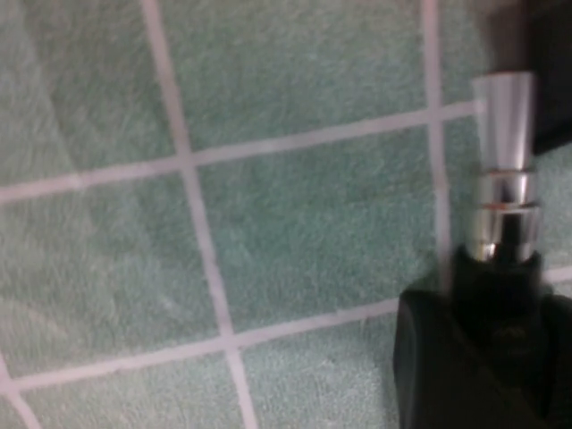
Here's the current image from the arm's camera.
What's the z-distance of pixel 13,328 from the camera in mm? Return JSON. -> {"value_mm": 111}
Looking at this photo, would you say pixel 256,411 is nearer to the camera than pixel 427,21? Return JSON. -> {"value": false}
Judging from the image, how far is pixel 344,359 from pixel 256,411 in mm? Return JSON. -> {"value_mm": 23}
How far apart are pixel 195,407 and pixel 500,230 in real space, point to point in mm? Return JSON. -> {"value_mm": 74}
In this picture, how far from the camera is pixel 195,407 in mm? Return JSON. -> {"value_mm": 120}
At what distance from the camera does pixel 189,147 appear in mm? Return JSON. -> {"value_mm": 99}
